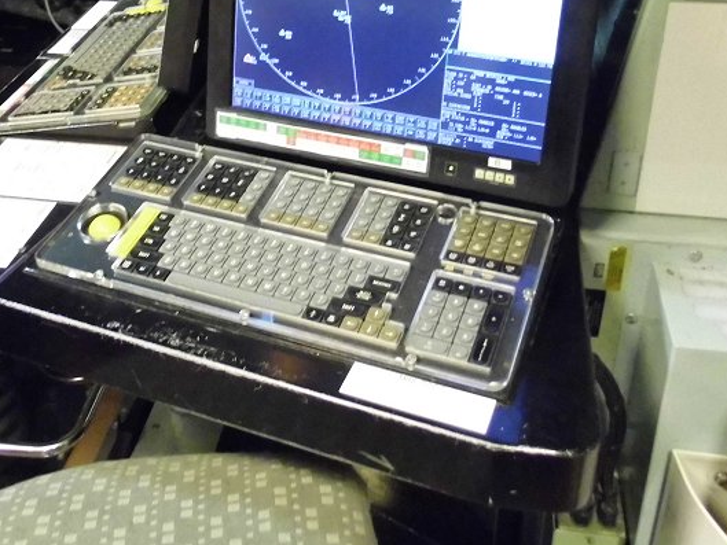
Query: which one is more distant the keyboard seen at (314,258) or point (46,175)
Result: Point (46,175)
Query: What's the distance to the monitor bezel seen at (572,22) from the camera position?
Result: Approx. 118.0 centimetres
Query: Is point (436,113) out past 92 centimetres from the camera? Reply YES or NO.
Result: YES
Query: How far do you reckon point (129,348) is from the keyboard seen at (314,258)?
Result: Approx. 20.5 centimetres
Query: I'd like the distance from the camera to point (194,337).
Result: Approx. 115.1 centimetres
Query: How much is the distance from point (46,175) to the monitor bezel seen at (572,22)?
Result: Approx. 63.9 centimetres
